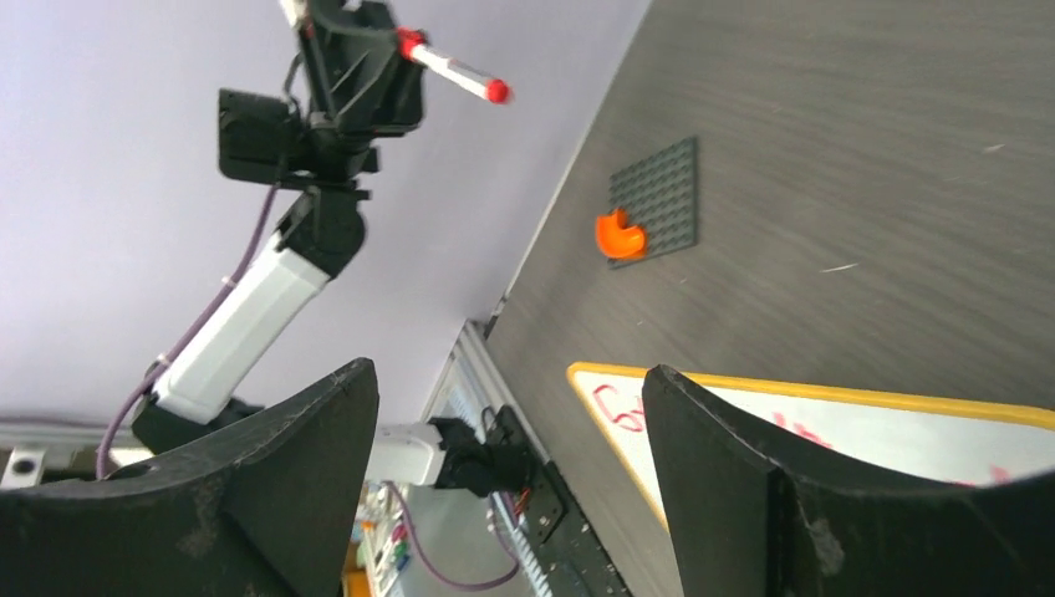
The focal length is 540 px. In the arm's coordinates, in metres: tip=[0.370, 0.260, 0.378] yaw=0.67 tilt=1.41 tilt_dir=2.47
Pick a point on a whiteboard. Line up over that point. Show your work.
Whiteboard: pixel (964, 442)
Where the gripper would land: (960, 466)
Error right in the image ≈ 0.049 m
Error up in the image ≈ -0.008 m (as if seen from straight overhead; perspective puts the point's pixel above the landing spot)
Image right, in the arm's axes = (cos(yaw), sin(yaw)) = (cos(0.67), sin(0.67)) = (0.784, 0.621)
Image up, in the arm's axes = (-sin(yaw), cos(yaw)) = (-0.621, 0.784)
Move = error right × image right + error up × image up = 0.049 × (0.784, 0.621) + (-0.008) × (-0.621, 0.784) = (0.043, 0.024) m
Goal = tip + move = (0.370, 0.260) + (0.043, 0.024) = (0.413, 0.284) m
Length of the move = √(0.043² + 0.024²) = 0.049 m
Lined up to begin with (within 0.02 m)? 0.049 ≥ 0.02, so no
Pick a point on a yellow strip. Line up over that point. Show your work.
Yellow strip: pixel (1023, 416)
Where the gripper would land: (960, 466)
Error right in the image ≈ 0.072 m
Error up in the image ≈ -0.003 m
Image right, in the arm's axes = (cos(yaw), sin(yaw)) = (cos(0.67), sin(0.67)) = (0.784, 0.621)
Image up, in the arm's axes = (-sin(yaw), cos(yaw)) = (-0.621, 0.784)
Move = error right × image right + error up × image up = 0.072 × (0.784, 0.621) + (-0.003) × (-0.621, 0.784) = (0.058, 0.042) m
Goal = tip + move = (0.370, 0.260) + (0.058, 0.042) = (0.428, 0.302) m
Length of the move = √(0.058² + 0.042²) = 0.072 m
Lined up to begin with (within 0.02 m)? 0.072 ≥ 0.02, so no
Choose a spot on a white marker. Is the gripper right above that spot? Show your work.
White marker: pixel (437, 62)
Where the gripper would land: (960, 466)
Error right in the image ≈ -0.088 m
Error up in the image ≈ 0.203 m
Image right, in the arm's axes = (cos(yaw), sin(yaw)) = (cos(0.67), sin(0.67)) = (0.784, 0.621)
Image up, in the arm's axes = (-sin(yaw), cos(yaw)) = (-0.621, 0.784)
Move = error right × image right + error up × image up = -0.088 × (0.784, 0.621) + 0.203 × (-0.621, 0.784) = (-0.195, 0.105) m
Goal = tip + move = (0.370, 0.260) + (-0.195, 0.105) = (0.175, 0.365) m
Length of the move = √((-0.195)² + 0.105²) = 0.221 m
Lined up (within 0.02 m)? 0.221 ≥ 0.02, so no
